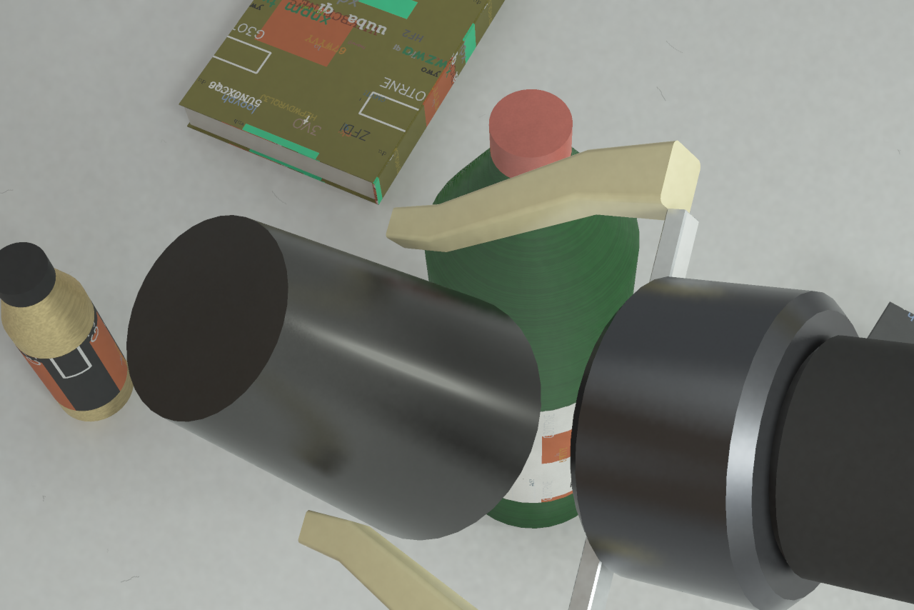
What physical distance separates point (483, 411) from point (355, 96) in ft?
1.592

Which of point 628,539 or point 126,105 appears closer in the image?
point 628,539

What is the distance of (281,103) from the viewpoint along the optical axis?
86.2 cm

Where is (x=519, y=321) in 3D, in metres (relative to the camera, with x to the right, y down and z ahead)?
(0.024, 0.007, 0.542)

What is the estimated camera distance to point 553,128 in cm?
49.4

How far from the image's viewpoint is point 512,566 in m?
0.739

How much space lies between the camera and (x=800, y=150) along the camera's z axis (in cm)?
85.5

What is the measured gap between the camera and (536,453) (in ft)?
2.145

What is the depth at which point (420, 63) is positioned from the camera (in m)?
0.871

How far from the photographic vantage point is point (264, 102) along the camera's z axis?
2.831ft

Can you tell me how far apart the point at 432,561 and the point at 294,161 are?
0.270m

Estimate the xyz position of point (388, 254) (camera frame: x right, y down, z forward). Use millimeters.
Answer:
(-42, -30, 835)

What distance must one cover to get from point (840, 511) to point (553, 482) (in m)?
0.406

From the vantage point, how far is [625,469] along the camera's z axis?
30.8 cm

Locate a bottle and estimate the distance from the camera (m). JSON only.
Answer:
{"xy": [61, 335], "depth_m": 0.707}

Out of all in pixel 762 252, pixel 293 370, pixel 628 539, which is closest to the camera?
pixel 628 539

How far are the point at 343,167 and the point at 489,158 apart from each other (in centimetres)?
33.4

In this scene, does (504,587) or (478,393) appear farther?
(504,587)
